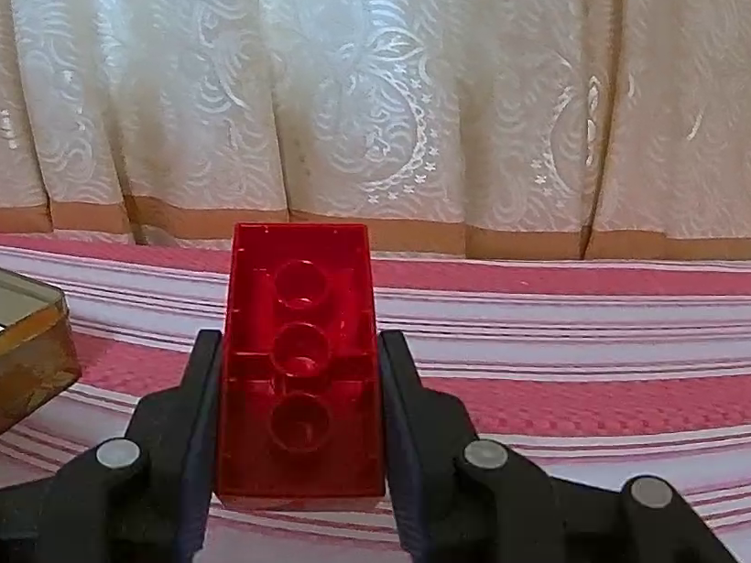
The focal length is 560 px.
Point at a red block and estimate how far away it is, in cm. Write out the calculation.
Pixel: (301, 378)
Edge pixels: (223, 366), (377, 366)
Apparent size = 377 − 223 = 154 px
Actual size ≈ 3.0 cm
Depth = focal length × actual size ÷ apparent size = 560 × 3.0 ÷ 154 = 10.9 cm
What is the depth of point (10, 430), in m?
0.252
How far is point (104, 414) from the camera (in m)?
0.273
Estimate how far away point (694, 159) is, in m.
0.411
